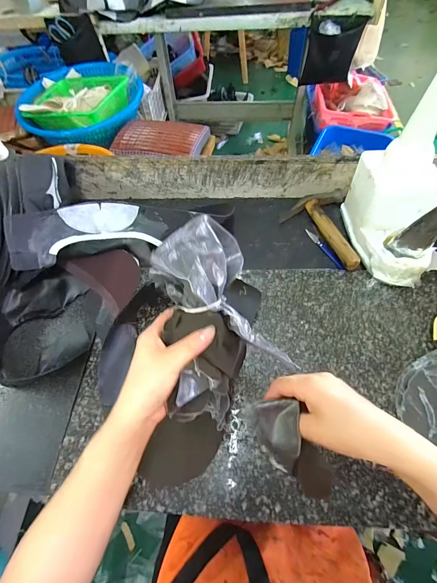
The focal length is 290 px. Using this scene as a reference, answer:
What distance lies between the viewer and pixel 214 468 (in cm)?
35.7

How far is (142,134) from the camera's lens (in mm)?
1051

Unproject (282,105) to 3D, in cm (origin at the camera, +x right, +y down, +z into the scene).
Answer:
(37.8, -109.9, 171.1)

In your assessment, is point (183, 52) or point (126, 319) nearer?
point (126, 319)

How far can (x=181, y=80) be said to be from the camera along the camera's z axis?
1.721m

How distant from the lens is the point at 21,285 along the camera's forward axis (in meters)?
0.479

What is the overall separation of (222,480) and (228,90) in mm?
2007

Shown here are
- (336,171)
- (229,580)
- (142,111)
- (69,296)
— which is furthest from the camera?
(142,111)

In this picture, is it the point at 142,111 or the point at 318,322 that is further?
the point at 142,111

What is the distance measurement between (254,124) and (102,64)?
2.966 feet

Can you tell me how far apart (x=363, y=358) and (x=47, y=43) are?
1888 mm

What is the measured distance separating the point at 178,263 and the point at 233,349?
0.363 ft

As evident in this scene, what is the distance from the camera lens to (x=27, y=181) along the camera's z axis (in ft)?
1.556

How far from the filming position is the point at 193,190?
61.6 cm

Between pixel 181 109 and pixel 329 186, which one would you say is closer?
pixel 329 186

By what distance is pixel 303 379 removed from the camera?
0.991ft

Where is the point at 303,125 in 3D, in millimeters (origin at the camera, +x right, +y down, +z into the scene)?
(486, -944, 1643)

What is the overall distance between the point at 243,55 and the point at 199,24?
1.082 meters

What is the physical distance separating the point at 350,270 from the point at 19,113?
1334 mm

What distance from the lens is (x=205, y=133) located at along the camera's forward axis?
106.5 centimetres

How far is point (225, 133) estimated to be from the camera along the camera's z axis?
183.8 centimetres

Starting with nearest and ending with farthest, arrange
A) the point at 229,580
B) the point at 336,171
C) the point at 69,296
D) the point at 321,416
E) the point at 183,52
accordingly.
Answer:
the point at 321,416, the point at 229,580, the point at 69,296, the point at 336,171, the point at 183,52

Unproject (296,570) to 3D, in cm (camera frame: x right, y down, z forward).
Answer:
(9.8, 35.1, 36.3)
